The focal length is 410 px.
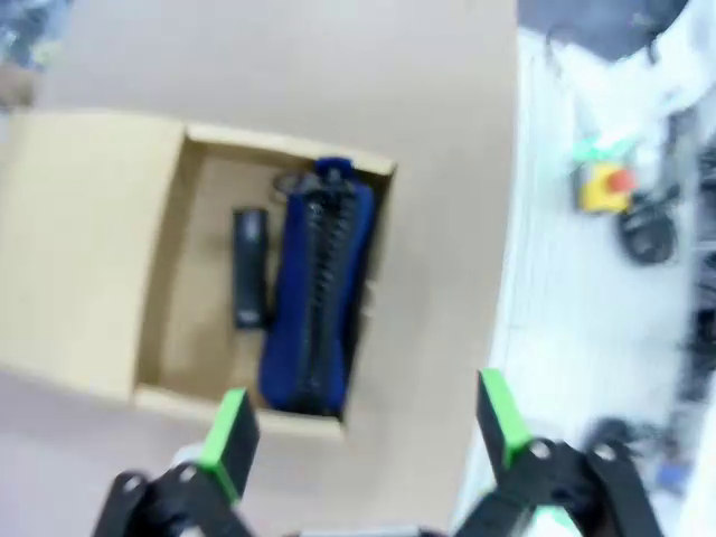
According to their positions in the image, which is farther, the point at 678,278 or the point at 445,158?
the point at 678,278

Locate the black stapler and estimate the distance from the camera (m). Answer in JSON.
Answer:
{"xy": [248, 270], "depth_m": 0.346}

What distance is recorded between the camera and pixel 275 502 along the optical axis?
15.16 inches

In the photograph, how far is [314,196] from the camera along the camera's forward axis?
0.295 metres

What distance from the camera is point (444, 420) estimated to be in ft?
1.402

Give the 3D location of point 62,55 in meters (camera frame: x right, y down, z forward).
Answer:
(-0.365, -0.270, 0.349)

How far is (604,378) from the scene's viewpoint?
2.077 feet

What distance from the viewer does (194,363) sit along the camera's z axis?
0.377 metres

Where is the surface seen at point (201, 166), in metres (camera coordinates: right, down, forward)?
(-0.158, -0.110, 0.378)

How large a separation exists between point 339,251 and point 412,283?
5.93 inches

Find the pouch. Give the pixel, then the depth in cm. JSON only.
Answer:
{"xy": [318, 290], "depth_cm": 29.6}

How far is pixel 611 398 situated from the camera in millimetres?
637

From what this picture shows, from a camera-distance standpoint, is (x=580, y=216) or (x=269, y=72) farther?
(x=580, y=216)

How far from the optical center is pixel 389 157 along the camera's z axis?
0.422 meters

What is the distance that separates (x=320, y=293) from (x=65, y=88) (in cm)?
39.6

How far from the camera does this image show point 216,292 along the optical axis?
0.385 m

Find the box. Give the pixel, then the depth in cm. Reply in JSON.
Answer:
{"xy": [84, 242], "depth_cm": 27.9}

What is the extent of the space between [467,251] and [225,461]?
0.377m

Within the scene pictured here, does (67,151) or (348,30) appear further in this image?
(348,30)

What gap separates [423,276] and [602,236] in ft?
1.390
